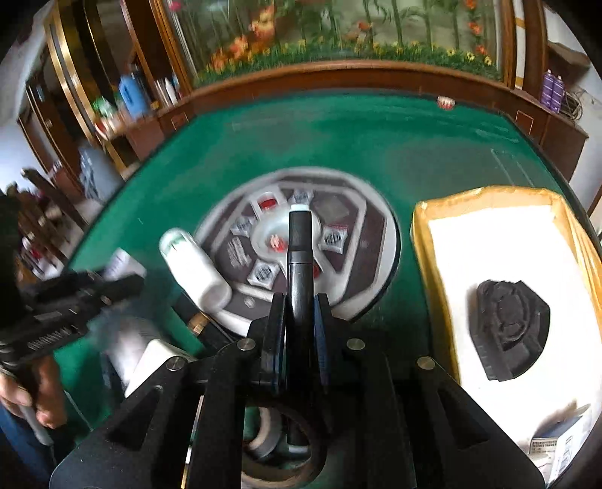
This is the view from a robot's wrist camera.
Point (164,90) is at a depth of 108.6 cm.
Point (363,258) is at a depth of 17.5 cm.
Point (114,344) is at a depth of 16.4 cm.
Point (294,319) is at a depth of 10.8 cm.
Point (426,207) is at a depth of 15.1 cm.
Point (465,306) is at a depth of 12.5 cm.
